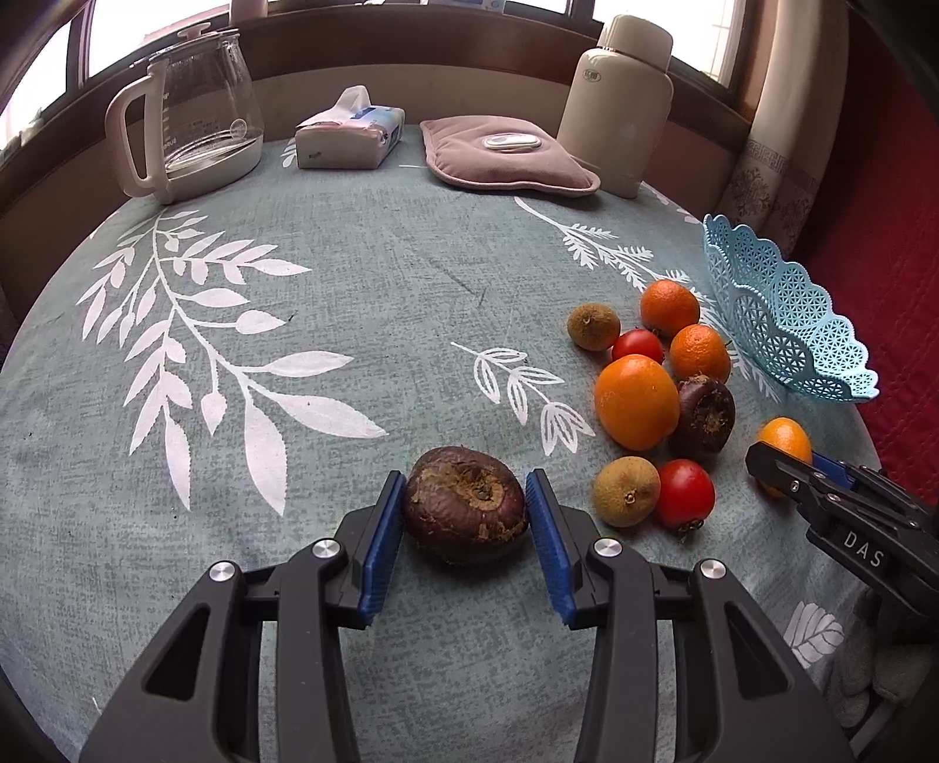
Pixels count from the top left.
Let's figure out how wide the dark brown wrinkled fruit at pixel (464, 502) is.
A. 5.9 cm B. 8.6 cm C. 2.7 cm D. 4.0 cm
D.
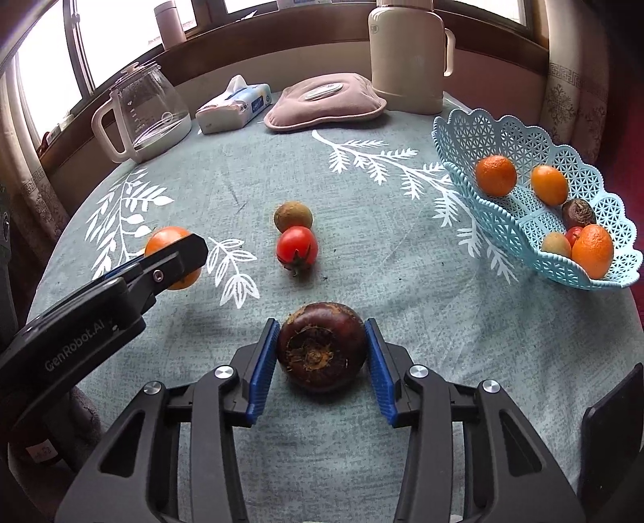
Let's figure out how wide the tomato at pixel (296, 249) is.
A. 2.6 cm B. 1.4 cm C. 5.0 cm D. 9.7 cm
A.
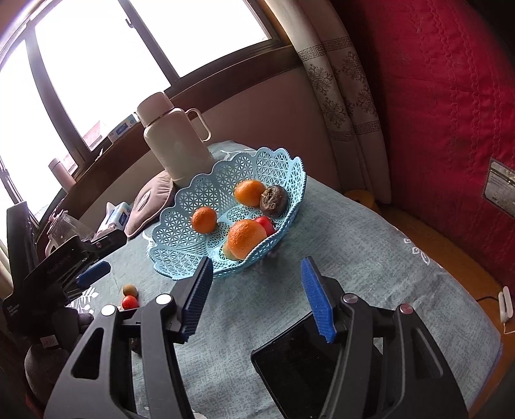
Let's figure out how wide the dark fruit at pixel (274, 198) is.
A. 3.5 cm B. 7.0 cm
A.
